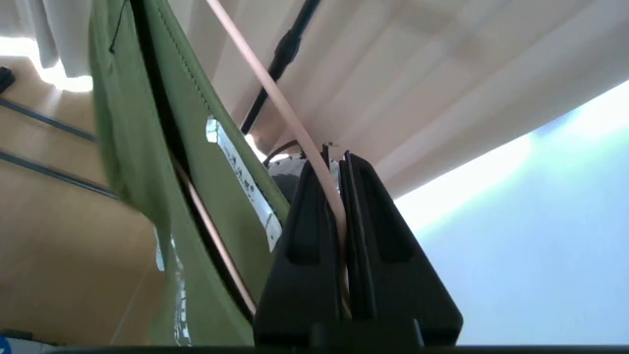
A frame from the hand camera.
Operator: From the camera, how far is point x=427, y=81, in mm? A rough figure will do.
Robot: 805
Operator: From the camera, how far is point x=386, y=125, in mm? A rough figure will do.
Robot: 981
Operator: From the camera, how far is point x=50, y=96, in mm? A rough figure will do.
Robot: 958
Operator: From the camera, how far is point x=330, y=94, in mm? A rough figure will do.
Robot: 897
